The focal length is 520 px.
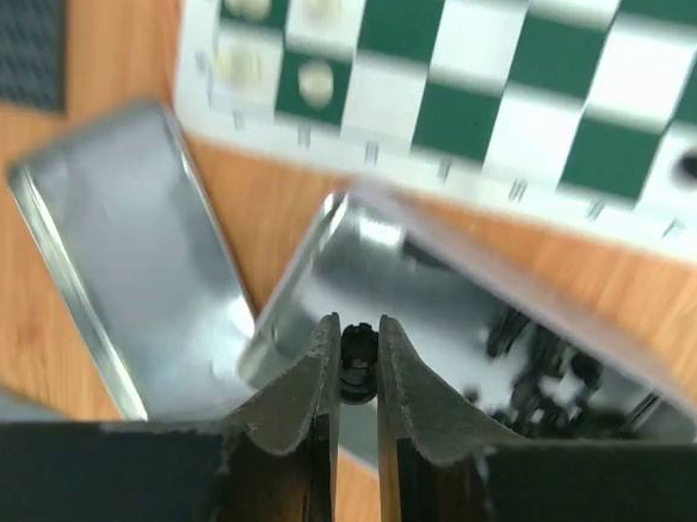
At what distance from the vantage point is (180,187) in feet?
0.966

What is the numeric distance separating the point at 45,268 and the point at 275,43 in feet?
0.688

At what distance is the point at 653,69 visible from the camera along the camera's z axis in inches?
8.69

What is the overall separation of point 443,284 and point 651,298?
0.101 m

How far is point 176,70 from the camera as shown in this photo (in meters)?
0.280

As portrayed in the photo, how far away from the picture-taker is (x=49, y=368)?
0.359 meters

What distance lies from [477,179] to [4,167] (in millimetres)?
287

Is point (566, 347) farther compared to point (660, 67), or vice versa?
point (566, 347)

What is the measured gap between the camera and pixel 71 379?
0.356 meters

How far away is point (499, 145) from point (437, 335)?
4.09 inches

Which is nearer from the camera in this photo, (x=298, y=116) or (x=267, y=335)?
(x=298, y=116)

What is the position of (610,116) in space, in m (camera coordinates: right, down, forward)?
(0.119, -0.066, 0.230)

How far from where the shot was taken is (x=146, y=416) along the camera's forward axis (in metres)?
0.347

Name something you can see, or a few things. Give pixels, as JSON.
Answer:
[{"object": "open silver tin", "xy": [446, 274]}]

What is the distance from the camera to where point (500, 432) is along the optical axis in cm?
7.4

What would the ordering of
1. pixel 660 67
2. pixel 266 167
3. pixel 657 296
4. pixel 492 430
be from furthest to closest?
pixel 266 167 > pixel 657 296 > pixel 660 67 > pixel 492 430

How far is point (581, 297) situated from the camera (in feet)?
0.836

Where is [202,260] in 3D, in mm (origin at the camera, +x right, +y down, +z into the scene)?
(-85, 0, 304)
